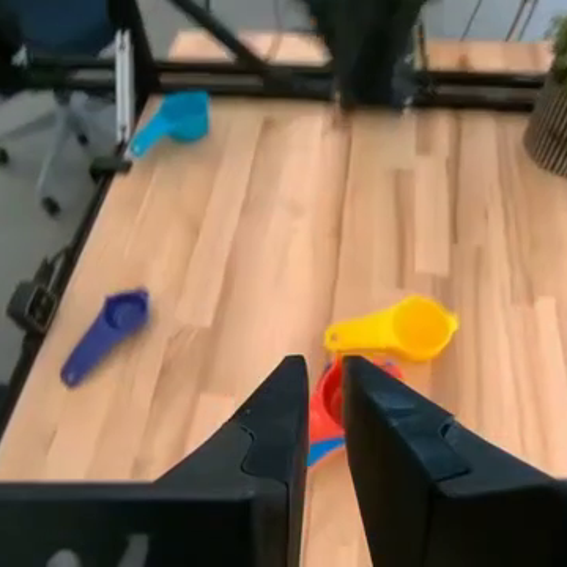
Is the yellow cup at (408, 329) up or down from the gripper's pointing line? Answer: You'd move down.
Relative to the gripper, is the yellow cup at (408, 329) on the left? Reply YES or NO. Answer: NO
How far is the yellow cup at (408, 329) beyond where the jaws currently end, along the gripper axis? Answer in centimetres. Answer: 38.5 cm along the approach axis.
